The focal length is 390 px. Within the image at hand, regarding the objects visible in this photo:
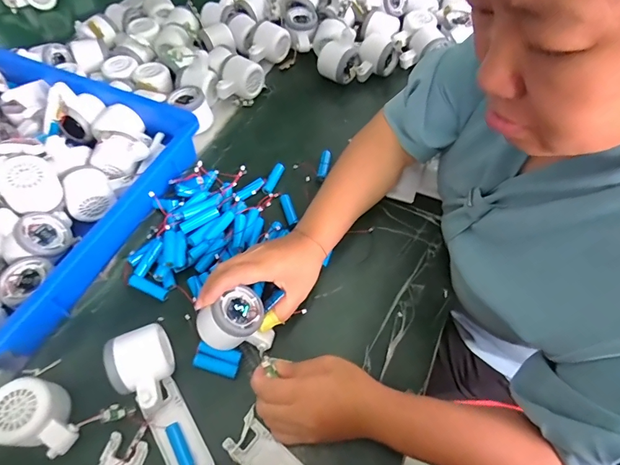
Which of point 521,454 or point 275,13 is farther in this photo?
point 275,13

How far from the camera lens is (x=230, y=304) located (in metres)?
0.413

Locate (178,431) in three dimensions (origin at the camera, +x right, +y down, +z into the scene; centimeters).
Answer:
(-13.1, 19.9, 39.2)

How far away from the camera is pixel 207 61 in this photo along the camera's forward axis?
0.644m

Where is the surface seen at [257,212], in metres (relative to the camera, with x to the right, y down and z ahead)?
(-0.069, -0.027, 0.519)

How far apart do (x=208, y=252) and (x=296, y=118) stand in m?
0.290

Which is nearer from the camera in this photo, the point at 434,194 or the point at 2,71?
the point at 434,194

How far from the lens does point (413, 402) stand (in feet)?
1.213

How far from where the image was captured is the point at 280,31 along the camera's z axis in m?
0.694

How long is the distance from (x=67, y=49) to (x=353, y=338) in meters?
0.690

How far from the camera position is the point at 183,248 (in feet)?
1.594

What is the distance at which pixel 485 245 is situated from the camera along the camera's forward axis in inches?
15.69

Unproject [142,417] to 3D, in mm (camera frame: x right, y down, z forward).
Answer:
(-169, 187, 398)

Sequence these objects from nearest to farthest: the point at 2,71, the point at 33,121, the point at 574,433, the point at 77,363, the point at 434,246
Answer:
the point at 574,433, the point at 77,363, the point at 434,246, the point at 33,121, the point at 2,71

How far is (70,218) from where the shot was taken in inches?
20.02

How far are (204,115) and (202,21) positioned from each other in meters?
0.243

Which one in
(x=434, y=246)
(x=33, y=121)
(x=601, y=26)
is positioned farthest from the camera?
(x=33, y=121)

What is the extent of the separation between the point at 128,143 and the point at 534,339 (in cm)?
53.2

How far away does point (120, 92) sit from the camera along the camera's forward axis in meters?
0.579

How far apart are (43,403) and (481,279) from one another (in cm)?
44.2

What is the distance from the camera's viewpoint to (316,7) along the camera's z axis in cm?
75.6

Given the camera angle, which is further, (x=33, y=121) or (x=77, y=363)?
(x=33, y=121)

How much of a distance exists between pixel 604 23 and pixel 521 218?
8.52 inches
